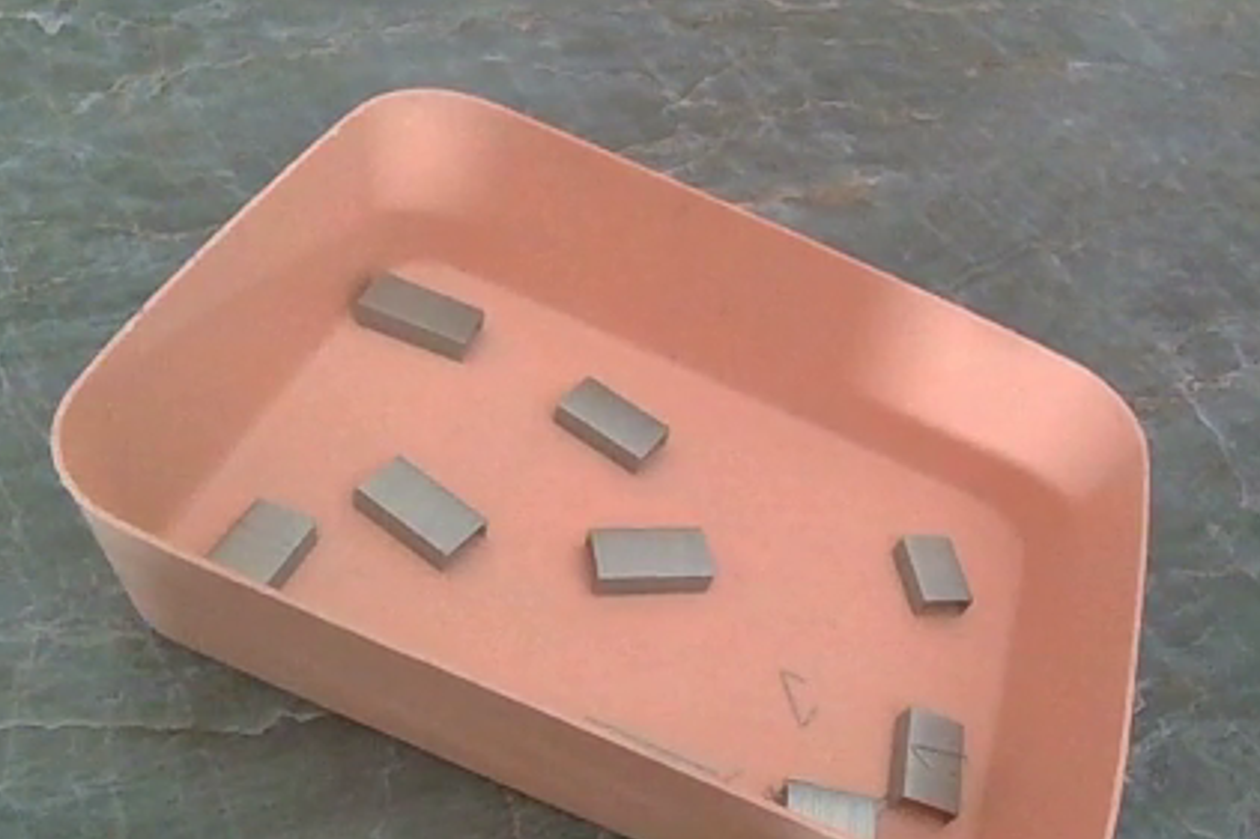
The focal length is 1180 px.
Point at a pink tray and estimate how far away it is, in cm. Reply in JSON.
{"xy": [849, 413], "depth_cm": 28.0}
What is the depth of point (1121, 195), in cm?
39.6
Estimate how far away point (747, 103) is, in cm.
36.3
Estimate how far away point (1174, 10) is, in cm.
49.9
